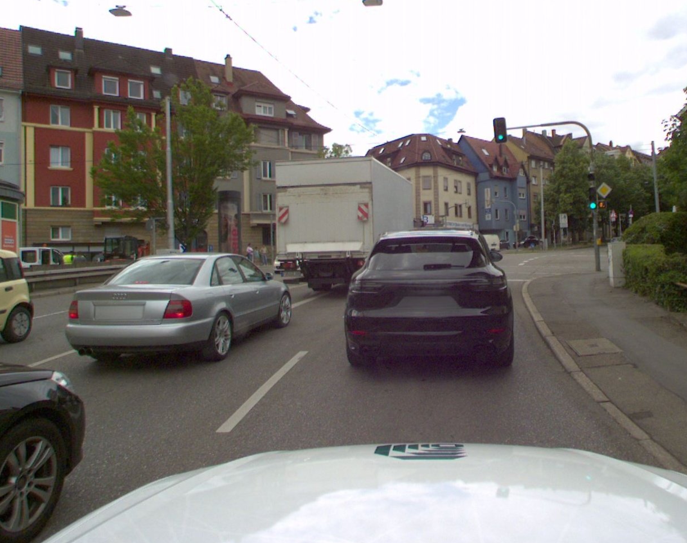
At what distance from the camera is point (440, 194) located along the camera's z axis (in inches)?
2696

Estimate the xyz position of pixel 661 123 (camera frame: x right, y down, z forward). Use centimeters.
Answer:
(934, -426, 1468)

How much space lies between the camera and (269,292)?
9.07 metres

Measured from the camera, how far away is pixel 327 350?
7.52 m

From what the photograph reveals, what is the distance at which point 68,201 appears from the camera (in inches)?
1880

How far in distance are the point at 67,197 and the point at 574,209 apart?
50.6m

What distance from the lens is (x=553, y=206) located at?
61.6 metres

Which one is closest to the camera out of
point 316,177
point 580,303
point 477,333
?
point 477,333

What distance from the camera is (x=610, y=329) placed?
7.45m

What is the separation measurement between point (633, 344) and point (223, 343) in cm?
523

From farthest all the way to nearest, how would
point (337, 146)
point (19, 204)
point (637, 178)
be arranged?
point (637, 178), point (337, 146), point (19, 204)

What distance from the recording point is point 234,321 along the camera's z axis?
7758mm

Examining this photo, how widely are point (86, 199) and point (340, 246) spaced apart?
4069cm

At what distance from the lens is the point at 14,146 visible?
45.7 m

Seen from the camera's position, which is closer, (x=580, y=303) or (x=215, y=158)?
(x=580, y=303)

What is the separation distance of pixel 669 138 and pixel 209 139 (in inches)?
854

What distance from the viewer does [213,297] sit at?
23.6 feet

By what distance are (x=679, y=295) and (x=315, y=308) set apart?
7.32 meters

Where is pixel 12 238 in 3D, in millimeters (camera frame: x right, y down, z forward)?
(-11191, -1203, 20439)

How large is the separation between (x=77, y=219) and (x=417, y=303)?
157 ft

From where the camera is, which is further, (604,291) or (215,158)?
(215,158)

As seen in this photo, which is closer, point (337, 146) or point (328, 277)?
point (328, 277)

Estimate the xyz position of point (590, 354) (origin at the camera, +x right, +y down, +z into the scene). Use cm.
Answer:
(300, 99, 631)
